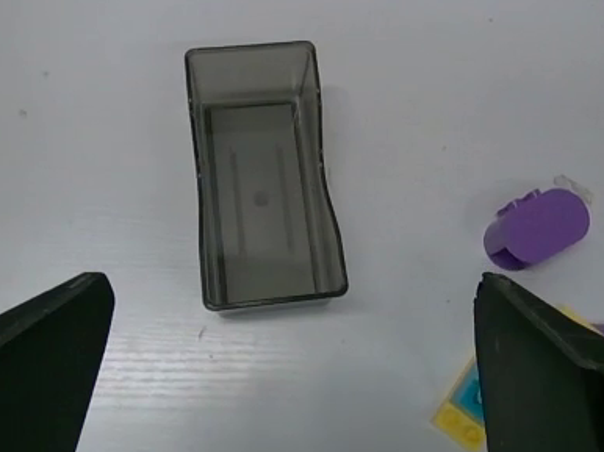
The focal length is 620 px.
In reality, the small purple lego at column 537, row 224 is 40 mm wide.
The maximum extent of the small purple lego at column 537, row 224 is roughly 69 mm.
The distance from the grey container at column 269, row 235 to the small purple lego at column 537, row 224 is 173 mm.
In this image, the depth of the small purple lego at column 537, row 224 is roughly 393 mm.
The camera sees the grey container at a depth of 409 mm.
